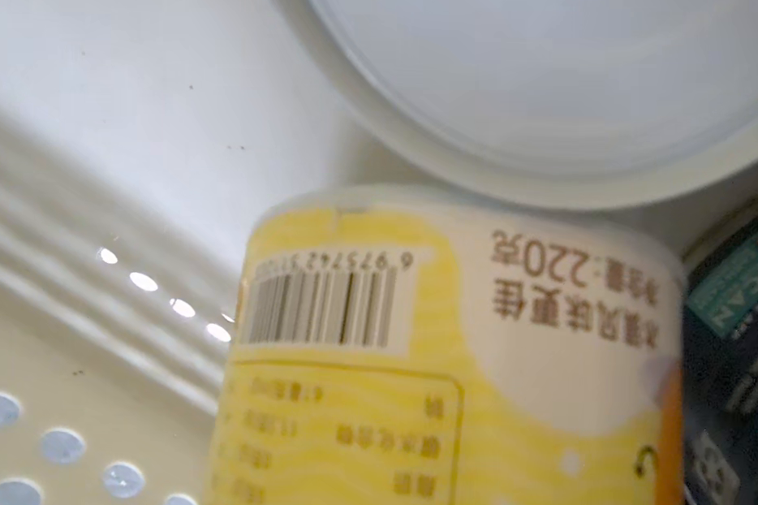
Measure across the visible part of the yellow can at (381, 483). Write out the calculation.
Real size ≈ 6.1 cm
Opposite edges: (208, 483), (681, 483)
Apparent size = 681 - 208 = 473 px
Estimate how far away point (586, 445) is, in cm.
6.4
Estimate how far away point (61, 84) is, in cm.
11.3
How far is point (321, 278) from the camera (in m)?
0.068
